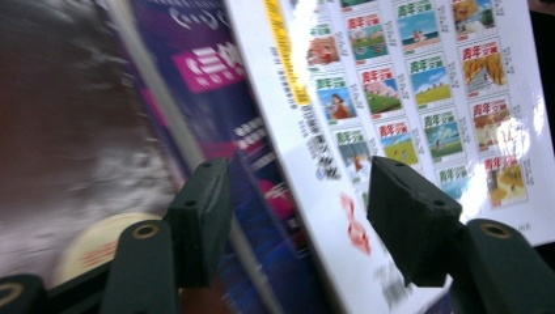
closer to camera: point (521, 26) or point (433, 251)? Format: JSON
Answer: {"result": "point (433, 251)"}
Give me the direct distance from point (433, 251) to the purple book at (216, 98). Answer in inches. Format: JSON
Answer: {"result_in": 5.1}
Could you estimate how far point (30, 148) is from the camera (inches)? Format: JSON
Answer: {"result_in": 4.6}
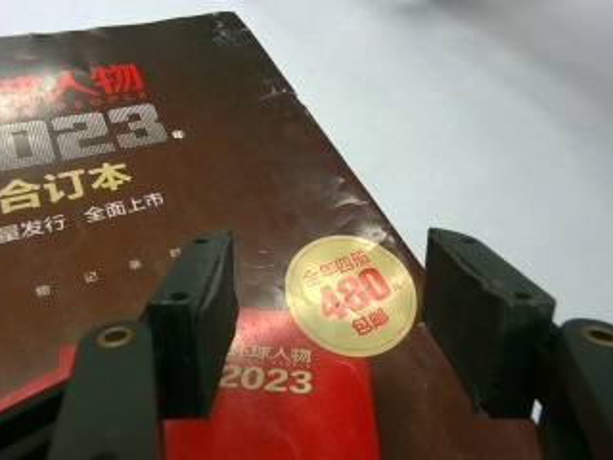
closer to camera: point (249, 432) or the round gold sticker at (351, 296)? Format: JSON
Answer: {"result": "point (249, 432)"}
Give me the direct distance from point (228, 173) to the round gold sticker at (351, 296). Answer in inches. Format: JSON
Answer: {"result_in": 2.5}
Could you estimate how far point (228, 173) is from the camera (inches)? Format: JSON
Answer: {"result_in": 6.1}
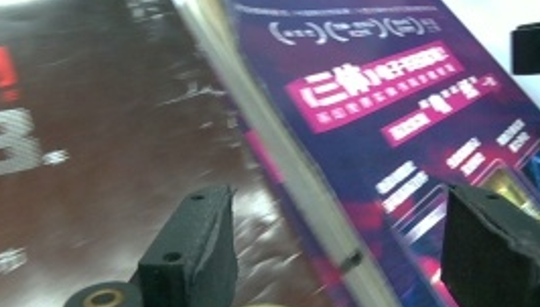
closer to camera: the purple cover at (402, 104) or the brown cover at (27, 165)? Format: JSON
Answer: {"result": "brown cover"}
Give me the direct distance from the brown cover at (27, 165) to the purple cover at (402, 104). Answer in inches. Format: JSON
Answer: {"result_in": 5.9}
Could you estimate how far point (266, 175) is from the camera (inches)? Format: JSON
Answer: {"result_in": 6.1}
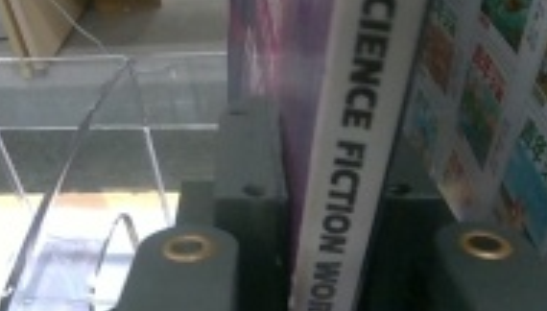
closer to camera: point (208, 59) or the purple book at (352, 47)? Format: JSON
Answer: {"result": "purple book at (352, 47)"}
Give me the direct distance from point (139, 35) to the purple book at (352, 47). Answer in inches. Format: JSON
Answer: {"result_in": 70.9}
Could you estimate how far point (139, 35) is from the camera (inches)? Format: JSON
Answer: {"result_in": 70.0}
